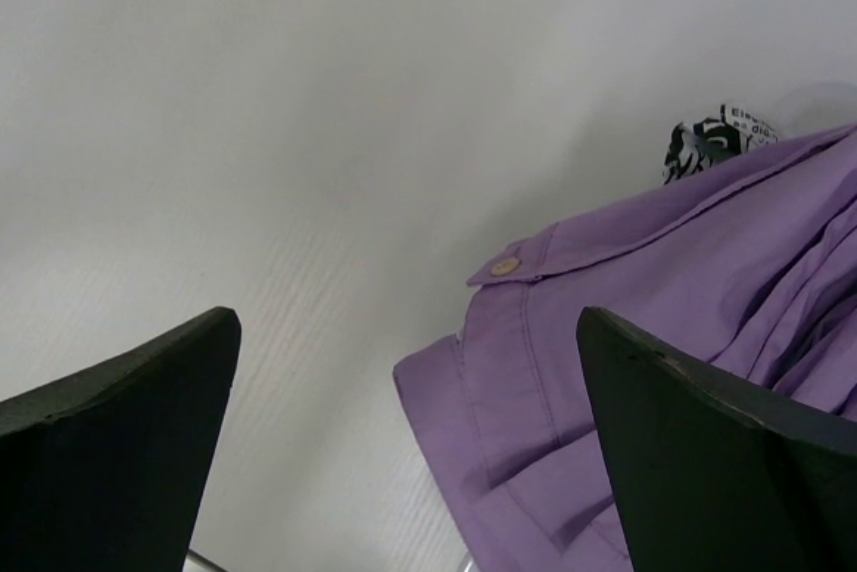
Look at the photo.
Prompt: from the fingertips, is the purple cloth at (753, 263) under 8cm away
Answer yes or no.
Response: no

